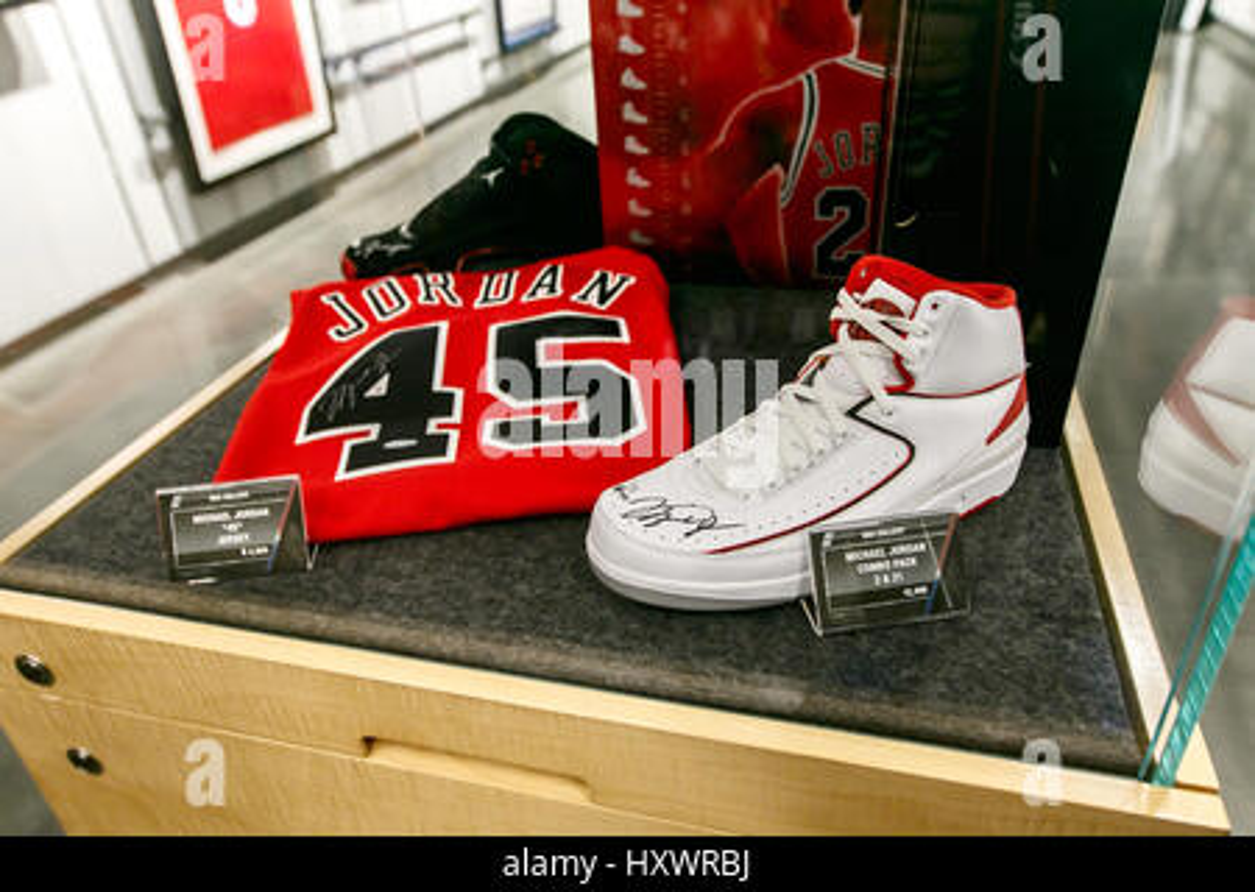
Query: 50 millimetres of clearance, enough for the white and red sneaker seen at (829, 447)?
Result: No
Query: Any idea how wide the black shoe in background is? (in mm)
Result: 116 millimetres
Query: Out of the black shoe in background and the sneaker laces, which is closer in?
Result: The sneaker laces
Query: Tell me which is bigger: the white and red sneaker seen at (829, 447) or the black placard seen at (885, 572).
Result: The white and red sneaker
Query: Report the depth value at the red basketball jersey seen at (469, 394). (in mm)
Result: 868 millimetres
